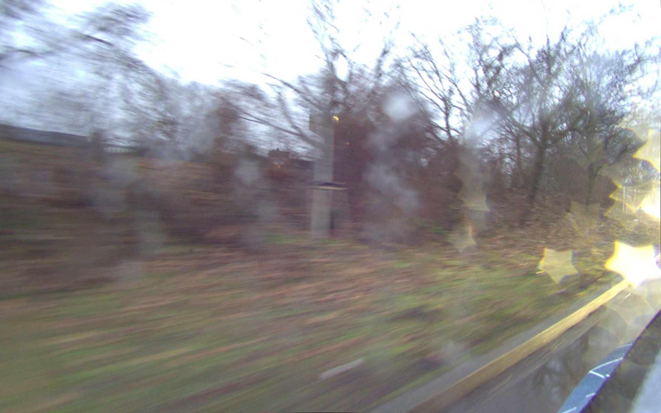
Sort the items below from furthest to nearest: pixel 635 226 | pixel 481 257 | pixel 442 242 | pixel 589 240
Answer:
pixel 635 226 → pixel 589 240 → pixel 442 242 → pixel 481 257

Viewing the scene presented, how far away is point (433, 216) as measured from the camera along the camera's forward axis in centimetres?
987

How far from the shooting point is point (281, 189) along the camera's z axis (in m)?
8.28

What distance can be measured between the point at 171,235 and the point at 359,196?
4730 mm

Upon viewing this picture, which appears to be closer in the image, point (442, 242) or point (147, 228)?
point (147, 228)

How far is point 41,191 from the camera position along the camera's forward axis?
16.9 ft

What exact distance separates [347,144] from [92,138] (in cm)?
577

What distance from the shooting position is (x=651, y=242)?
491 inches

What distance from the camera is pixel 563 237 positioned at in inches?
475

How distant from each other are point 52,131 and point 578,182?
1171 inches

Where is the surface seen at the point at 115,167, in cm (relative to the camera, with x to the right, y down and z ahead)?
(-396, -65, 644)

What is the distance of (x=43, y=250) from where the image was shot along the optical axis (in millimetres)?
4233

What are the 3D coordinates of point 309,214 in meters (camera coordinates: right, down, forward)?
(-0.36, 0.25, 7.29)

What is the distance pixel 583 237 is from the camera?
40.8ft

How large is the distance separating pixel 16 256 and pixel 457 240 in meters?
8.45

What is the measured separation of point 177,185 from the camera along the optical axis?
5916 millimetres

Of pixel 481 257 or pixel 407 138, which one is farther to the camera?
pixel 407 138

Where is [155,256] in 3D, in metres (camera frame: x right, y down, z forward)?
(-2.29, 0.70, 4.58)

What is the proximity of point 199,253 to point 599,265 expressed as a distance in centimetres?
828

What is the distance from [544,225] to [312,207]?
1107cm

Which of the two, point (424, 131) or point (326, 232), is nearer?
point (326, 232)

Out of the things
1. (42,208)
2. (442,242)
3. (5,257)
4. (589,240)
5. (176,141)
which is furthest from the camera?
(589,240)

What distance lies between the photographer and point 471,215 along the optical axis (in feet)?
37.0
